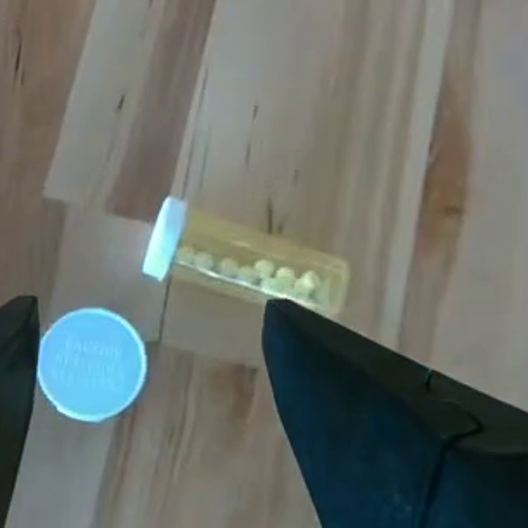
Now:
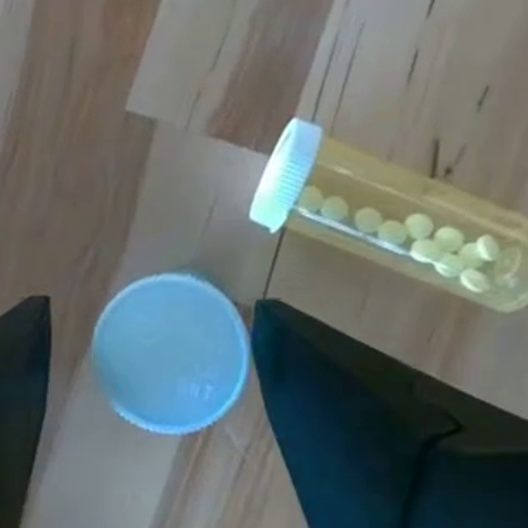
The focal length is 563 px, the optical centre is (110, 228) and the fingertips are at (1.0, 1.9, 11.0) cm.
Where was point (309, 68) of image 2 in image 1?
[177, 159]
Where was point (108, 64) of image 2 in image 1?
[27, 163]
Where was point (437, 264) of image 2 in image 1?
[280, 294]
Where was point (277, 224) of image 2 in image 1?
[164, 274]
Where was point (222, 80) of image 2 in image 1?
[114, 171]
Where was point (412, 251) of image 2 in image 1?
[262, 287]
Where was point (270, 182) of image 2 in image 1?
[156, 244]
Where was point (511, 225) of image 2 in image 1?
[324, 263]
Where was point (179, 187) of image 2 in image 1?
[88, 253]
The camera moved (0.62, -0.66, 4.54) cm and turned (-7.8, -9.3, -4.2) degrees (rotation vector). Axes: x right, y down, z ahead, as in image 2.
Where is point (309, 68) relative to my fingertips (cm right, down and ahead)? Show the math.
Match in image 1: (177, 159)
Lens distortion: small, but the shift is too small to rely on once the turn is undone
Depth by eye ≈ 15.4 cm
Right of the camera = (x - centre x) × depth / focal length = (309 - 110) × 15.4 / 563 = 5.4 cm
Down from the camera = (y - centre y) × depth / focal length = (68 - 228) × 15.4 / 563 = -4.4 cm
Offset = (right, down, depth) - fingertips = (5.4, -4.4, 15.4) - (1.0, 1.9, 11.0) = (4.4, -6.3, 4.4) cm
If I closed now, would that point be between the fingertips? no
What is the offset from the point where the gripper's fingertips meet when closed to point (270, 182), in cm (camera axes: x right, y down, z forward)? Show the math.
Match in image 1: (156, 244)
Lens distortion: small, but the shift is too small to rely on once the turn is undone
Depth by eye ≈ 14.9 cm
Right of the camera = (x - centre x) × depth / focal length = (270 - 110) × 14.9 / 563 = 4.2 cm
Down from the camera = (y - centre y) × depth / focal length = (182 - 228) × 14.9 / 563 = -1.2 cm
Offset = (right, down, depth) - fingertips = (4.2, -1.2, 14.9) - (1.0, 1.9, 11.0) = (3.2, -3.1, 3.9) cm
If I closed now, would that point be between the fingertips? no
